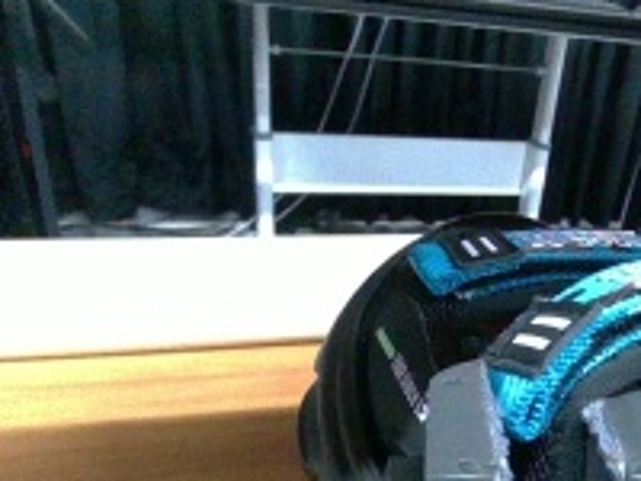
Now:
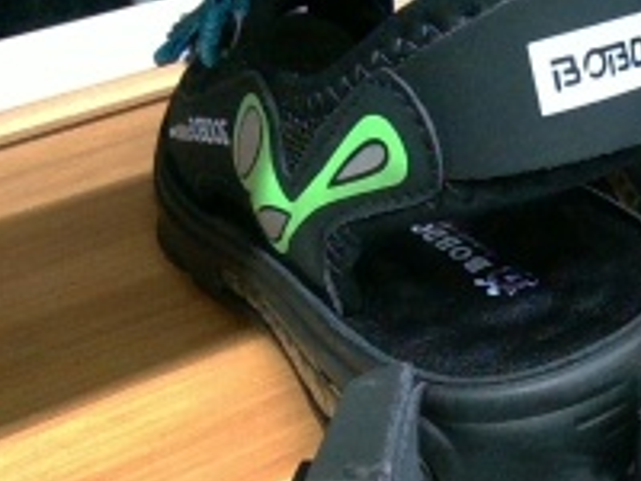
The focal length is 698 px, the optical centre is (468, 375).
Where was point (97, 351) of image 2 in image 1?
out of view
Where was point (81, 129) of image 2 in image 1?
[213, 353]
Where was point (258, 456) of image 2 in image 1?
out of view
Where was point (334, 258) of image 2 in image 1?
out of view
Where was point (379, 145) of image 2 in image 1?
out of view
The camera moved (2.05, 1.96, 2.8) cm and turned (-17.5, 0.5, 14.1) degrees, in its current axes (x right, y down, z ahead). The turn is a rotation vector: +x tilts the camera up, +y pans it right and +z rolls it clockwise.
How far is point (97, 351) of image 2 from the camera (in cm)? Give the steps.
Same point in image 1: out of view, so can't triangulate
Depth by eye ≈ 17.2 cm
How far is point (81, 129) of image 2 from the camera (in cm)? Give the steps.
Same point in image 1: (213, 353)
Lens distortion: small
Corrected for the turn = (213, 353) rotated by (17.5, -0.5, -14.1) degrees = (170, 201)
Parallax in x = 170 − 81 = 89 px
Pixels from centre = 170 − 468 = -298 px
Depth = (focal length × move right − pixels from centre × move ahead) ÷ parallax = (698 × 2.05 − (-298) × 2.8) ÷ 89 = (1430.9 − (-834.4)) ÷ 89 = 2265.3 ÷ 89 = 25.5 cm
